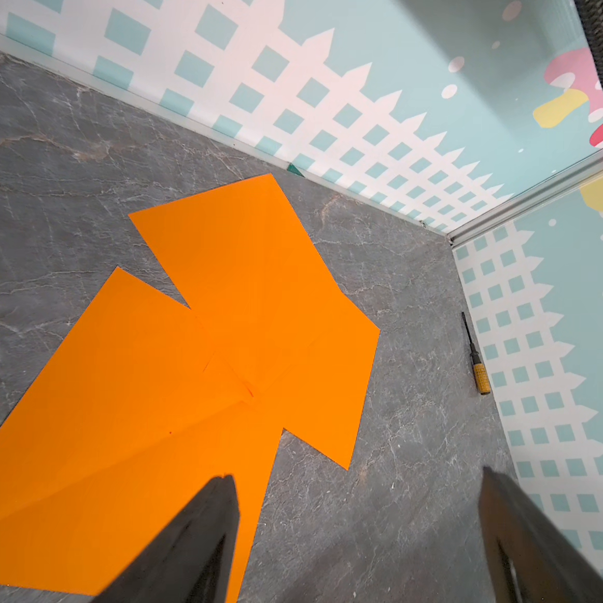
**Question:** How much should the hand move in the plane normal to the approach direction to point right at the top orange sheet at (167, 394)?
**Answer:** The gripper should go 15.1 cm left and 10.1 cm down.

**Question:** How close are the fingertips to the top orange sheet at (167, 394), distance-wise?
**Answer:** My estimate: 24.0 cm.

